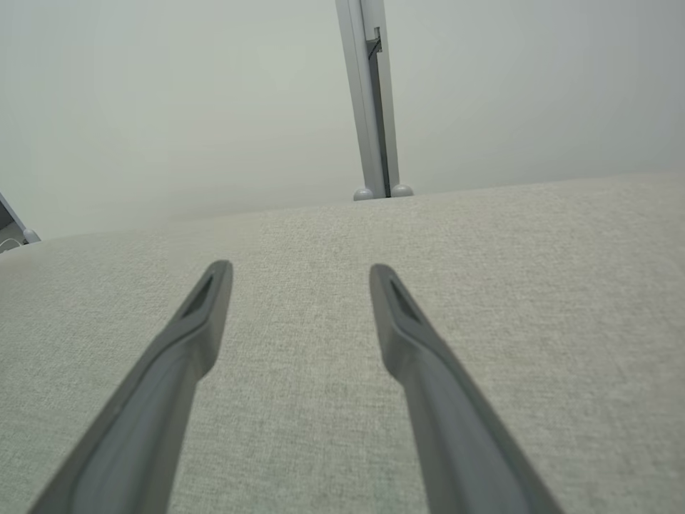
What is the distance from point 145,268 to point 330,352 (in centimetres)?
23.4

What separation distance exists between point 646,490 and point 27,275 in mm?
550

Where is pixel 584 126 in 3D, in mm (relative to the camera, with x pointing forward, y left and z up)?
(560, -367, 199)

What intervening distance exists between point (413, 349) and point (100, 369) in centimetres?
23.4

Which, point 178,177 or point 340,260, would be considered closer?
point 340,260

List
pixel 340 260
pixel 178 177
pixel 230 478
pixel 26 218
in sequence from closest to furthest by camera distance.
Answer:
pixel 230 478, pixel 340 260, pixel 178 177, pixel 26 218

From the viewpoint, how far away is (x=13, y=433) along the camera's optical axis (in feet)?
0.614

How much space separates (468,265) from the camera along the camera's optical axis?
250mm

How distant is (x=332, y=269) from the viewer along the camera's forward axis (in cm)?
27.1

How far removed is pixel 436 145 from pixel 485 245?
1.295 ft

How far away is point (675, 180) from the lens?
0.316 metres

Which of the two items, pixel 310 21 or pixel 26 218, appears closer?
pixel 310 21

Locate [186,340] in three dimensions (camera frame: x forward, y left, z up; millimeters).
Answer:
(74, 35, -18)

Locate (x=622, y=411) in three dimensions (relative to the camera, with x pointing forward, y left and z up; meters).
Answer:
(0.155, -0.117, -0.065)

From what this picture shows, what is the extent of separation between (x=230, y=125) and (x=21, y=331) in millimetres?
495

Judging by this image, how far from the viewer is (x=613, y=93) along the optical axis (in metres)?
0.527

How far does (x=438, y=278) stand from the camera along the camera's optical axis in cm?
24.2

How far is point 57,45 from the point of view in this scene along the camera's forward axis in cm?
60.2

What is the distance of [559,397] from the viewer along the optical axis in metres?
0.164

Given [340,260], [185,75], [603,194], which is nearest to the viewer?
[340,260]

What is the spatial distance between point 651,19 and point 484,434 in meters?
0.652

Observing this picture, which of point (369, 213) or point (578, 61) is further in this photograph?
point (578, 61)

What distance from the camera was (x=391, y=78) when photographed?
56.2 centimetres
